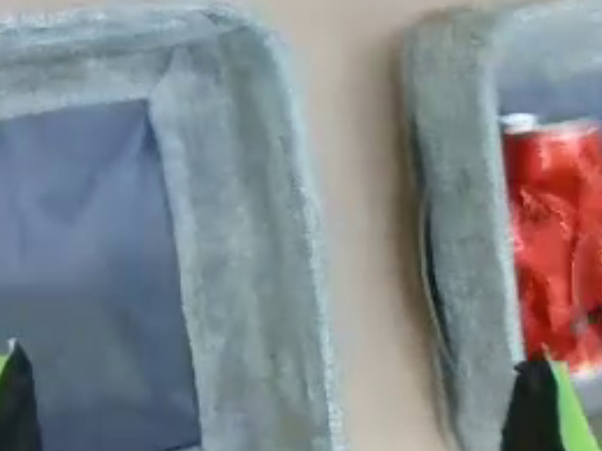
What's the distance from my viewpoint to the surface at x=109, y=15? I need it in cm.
approx. 27.8 centimetres
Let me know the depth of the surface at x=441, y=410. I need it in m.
approx. 0.427 metres
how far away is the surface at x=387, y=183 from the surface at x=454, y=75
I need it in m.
approx. 0.076 metres
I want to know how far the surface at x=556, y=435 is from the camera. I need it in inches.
approx. 4.6 inches
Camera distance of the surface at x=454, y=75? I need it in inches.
approx. 13.7 inches
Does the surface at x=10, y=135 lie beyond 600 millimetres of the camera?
no
